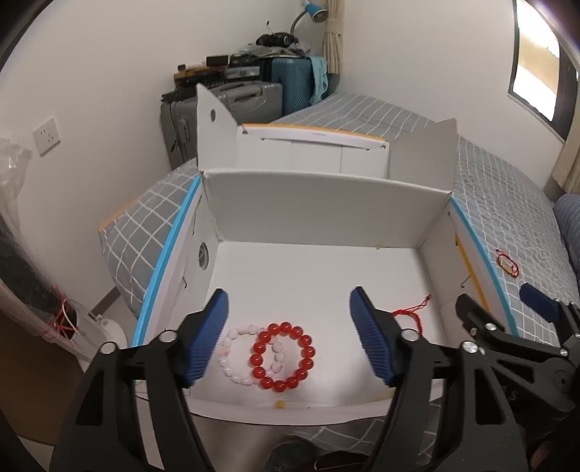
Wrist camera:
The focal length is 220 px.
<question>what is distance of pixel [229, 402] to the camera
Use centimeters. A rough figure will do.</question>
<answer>Approx. 18 centimeters.</answer>
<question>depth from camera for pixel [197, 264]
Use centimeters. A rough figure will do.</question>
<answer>Approx. 24 centimeters.</answer>
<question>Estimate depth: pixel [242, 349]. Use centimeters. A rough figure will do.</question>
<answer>Approx. 23 centimeters.</answer>
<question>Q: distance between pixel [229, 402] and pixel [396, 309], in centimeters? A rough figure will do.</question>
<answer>Approx. 24 centimeters.</answer>
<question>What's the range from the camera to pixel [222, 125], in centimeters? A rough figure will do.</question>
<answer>Approx. 31 centimeters.</answer>
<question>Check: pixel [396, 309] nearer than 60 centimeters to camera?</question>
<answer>Yes.</answer>
